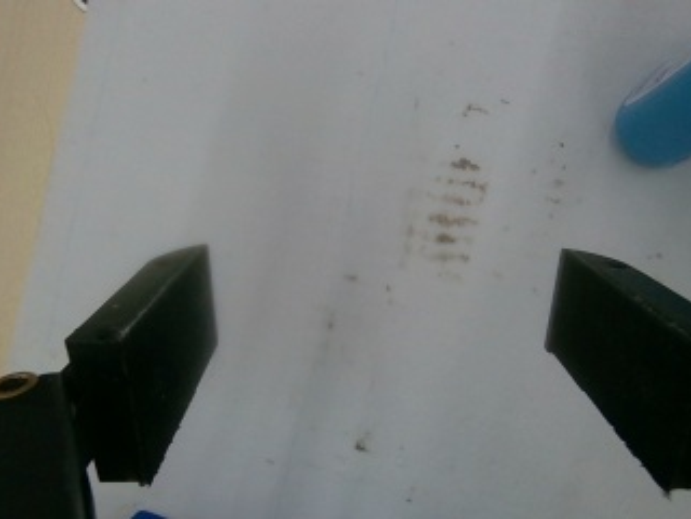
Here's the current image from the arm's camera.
the point at (314, 336) z-depth	29 centimeters.
the point at (271, 427) depth	29 centimeters.
camera range to the point at (491, 197)	28 centimeters.
depth to the point at (260, 485)	29 centimeters.
camera depth of the point at (387, 132)	28 centimeters.
the point at (616, 102) depth	27 centimeters.
depth to the point at (316, 182)	29 centimeters.
